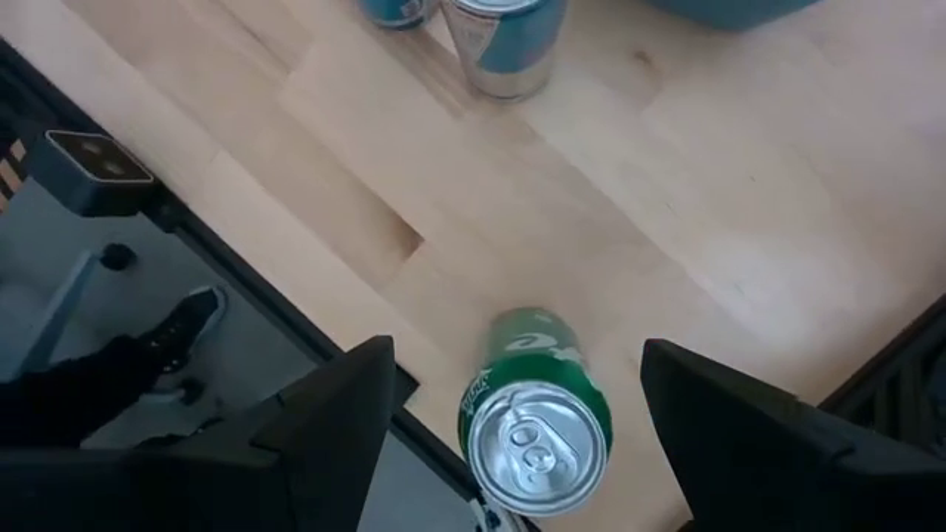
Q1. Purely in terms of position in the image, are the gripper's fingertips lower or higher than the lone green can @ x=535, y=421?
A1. Higher

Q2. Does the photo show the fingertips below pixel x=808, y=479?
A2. No

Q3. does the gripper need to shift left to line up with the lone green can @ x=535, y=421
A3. No

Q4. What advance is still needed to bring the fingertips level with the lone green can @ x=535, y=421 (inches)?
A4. 2.1 in

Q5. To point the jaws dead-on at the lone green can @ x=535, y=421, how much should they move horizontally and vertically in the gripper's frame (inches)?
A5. 0.5 in right; 2.4 in down

